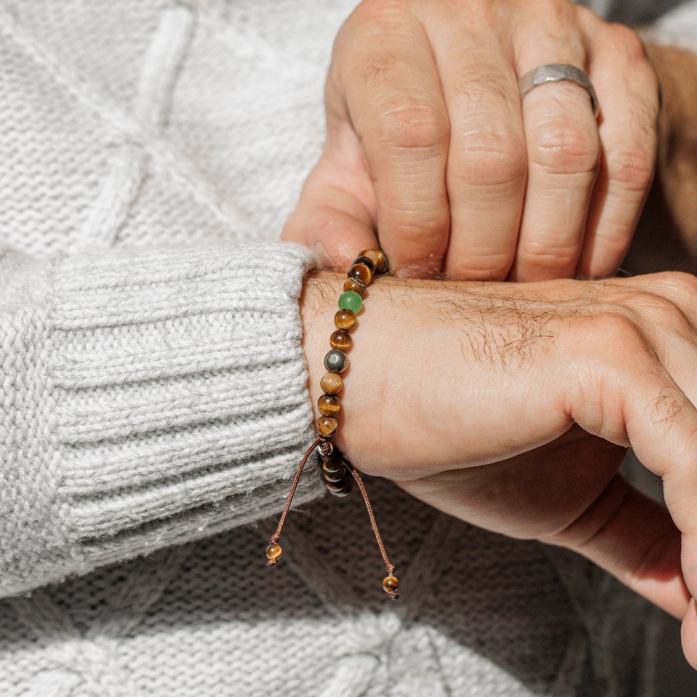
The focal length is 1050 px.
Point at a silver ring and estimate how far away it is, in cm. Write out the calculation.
Location: (557, 76)
Endpoints: (524, 75), (592, 86)
Size in the image = √((592 - 524)² + (86 - 75)²) = 69 px
Physical size ≈ 2.0 cm
Depth = focal length · physical size / size in the image = 1050 · 2.0 / 69 = 30.4 cm
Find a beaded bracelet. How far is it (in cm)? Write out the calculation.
Location: (333, 406)
Endpoints: (361, 252), (389, 595)
Size in the image = √((389 - 361)² + (595 - 252)²) = 344 px
Physical size ≈ 9.2 cm
Depth = focal length · physical size / size in the image = 1050 · 9.2 / 344 = 28.1 cm
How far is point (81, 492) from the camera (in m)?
0.272
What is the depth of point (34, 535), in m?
0.273
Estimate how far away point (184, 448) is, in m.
0.275
